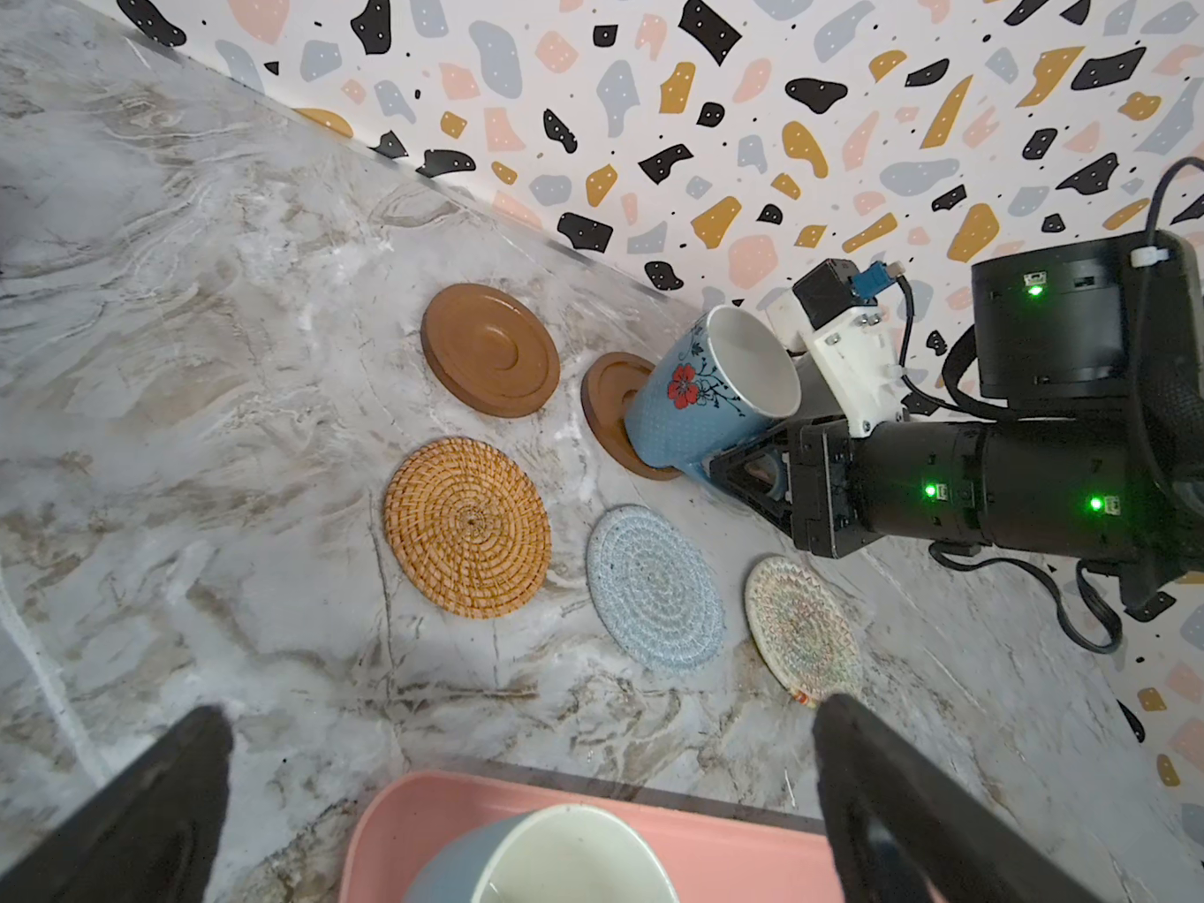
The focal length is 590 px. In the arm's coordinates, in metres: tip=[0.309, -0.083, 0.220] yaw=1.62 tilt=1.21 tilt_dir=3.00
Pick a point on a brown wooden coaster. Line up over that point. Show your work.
Brown wooden coaster: pixel (490, 352)
Spot straight below the gripper: (271, 864)
Gap right in the image ≈ 0.080 m
Gap up in the image ≈ 0.285 m
Image right, in the arm's axes = (cos(yaw), sin(yaw)) = (cos(1.62), sin(1.62)) = (-0.049, 0.999)
Image up, in the arm's axes = (-sin(yaw), cos(yaw)) = (-0.999, -0.049)
Move = gap right × image right + gap up × image up = 0.080 × (-0.049, 0.999) + 0.285 × (-0.999, -0.049) = (-0.289, 0.066) m
Goal = tip + move = (0.309, -0.083) + (-0.289, 0.066) = (0.020, -0.017) m
Distance to move = √((-0.289)² + 0.066²) = 0.296 m
Already lined up (within 0.02 m)? 0.296 ≥ 0.02, so no
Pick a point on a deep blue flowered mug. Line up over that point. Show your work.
Deep blue flowered mug: pixel (720, 389)
Spot straight below the gripper: (271, 864)
Gap right in the image ≈ 0.192 m
Gap up in the image ≈ 0.220 m
Image right, in the arm's axes = (cos(yaw), sin(yaw)) = (cos(1.62), sin(1.62)) = (-0.049, 0.999)
Image up, in the arm's axes = (-sin(yaw), cos(yaw)) = (-0.999, -0.049)
Move = gap right × image right + gap up × image up = 0.192 × (-0.049, 0.999) + 0.220 × (-0.999, -0.049) = (-0.229, 0.181) m
Goal = tip + move = (0.309, -0.083) + (-0.229, 0.181) = (0.080, 0.098) m
Distance to move = √((-0.229)² + 0.181²) = 0.292 m
Already lined up (within 0.02 m)? 0.292 ≥ 0.02, so no
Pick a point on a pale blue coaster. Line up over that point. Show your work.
Pale blue coaster: pixel (649, 573)
Spot straight below the gripper: (271, 864)
Gap right in the image ≈ 0.203 m
Gap up in the image ≈ 0.151 m
Image right, in the arm's axes = (cos(yaw), sin(yaw)) = (cos(1.62), sin(1.62)) = (-0.049, 0.999)
Image up, in the arm's axes = (-sin(yaw), cos(yaw)) = (-0.999, -0.049)
Move = gap right × image right + gap up × image up = 0.203 × (-0.049, 0.999) + 0.151 × (-0.999, -0.049) = (-0.161, 0.195) m
Goal = tip + move = (0.309, -0.083) + (-0.161, 0.195) = (0.148, 0.112) m
Distance to move = √((-0.161)² + 0.195²) = 0.253 m
Already lined up (within 0.02 m)? 0.253 ≥ 0.02, so no
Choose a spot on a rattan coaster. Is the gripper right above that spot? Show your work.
Rattan coaster: pixel (461, 507)
Spot straight below the gripper: (271, 864)
Gap right in the image ≈ 0.067 m
Gap up in the image ≈ 0.164 m
Image right, in the arm's axes = (cos(yaw), sin(yaw)) = (cos(1.62), sin(1.62)) = (-0.049, 0.999)
Image up, in the arm's axes = (-sin(yaw), cos(yaw)) = (-0.999, -0.049)
Move = gap right × image right + gap up × image up = 0.067 × (-0.049, 0.999) + 0.164 × (-0.999, -0.049) = (-0.167, 0.059) m
Goal = tip + move = (0.309, -0.083) + (-0.167, 0.059) = (0.142, -0.024) m
Distance to move = √((-0.167)² + 0.059²) = 0.177 m
Lined up (within 0.02 m)? 0.177 ≥ 0.02, so no
